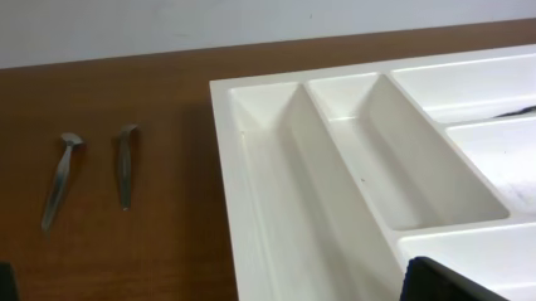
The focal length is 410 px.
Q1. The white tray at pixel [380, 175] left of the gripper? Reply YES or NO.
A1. NO

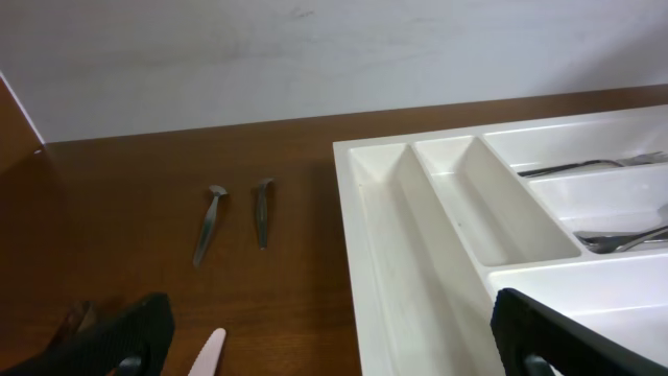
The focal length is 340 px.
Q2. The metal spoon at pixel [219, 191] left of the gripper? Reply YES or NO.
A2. YES

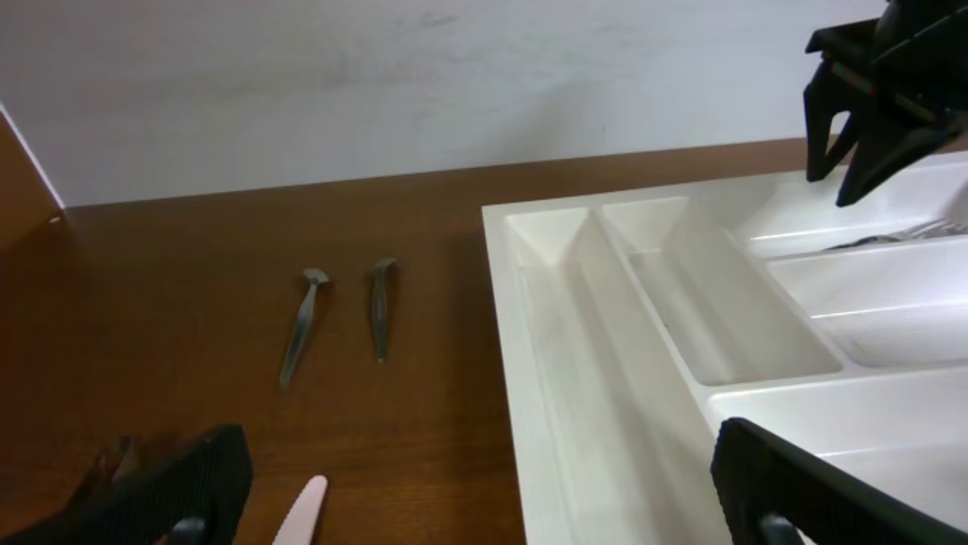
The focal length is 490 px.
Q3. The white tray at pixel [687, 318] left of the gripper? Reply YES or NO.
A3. NO

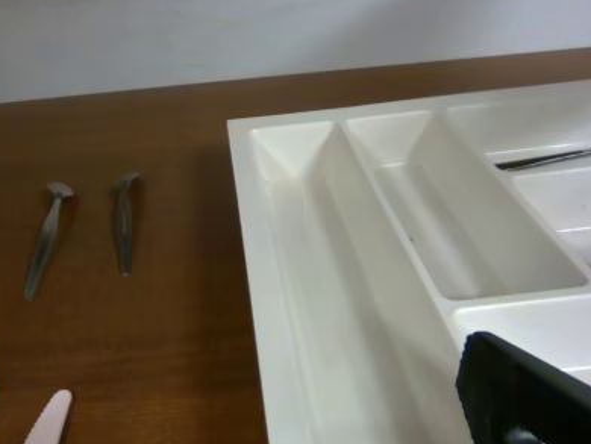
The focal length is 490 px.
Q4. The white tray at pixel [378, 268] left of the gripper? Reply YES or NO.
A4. NO

